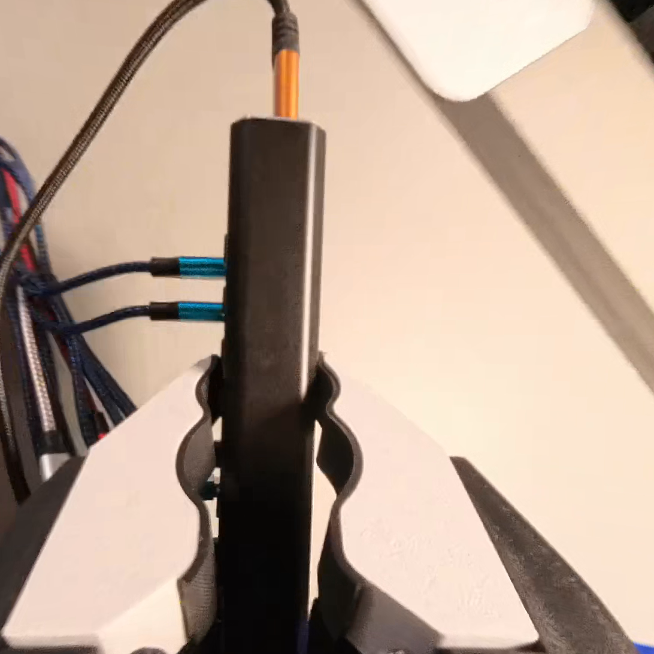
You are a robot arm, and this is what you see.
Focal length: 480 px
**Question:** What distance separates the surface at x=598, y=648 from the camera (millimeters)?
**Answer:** 62

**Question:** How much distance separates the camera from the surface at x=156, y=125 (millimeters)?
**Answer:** 264

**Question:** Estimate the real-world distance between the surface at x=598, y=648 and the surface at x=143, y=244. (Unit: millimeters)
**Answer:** 236

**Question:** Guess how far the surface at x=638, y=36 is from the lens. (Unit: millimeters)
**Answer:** 1933

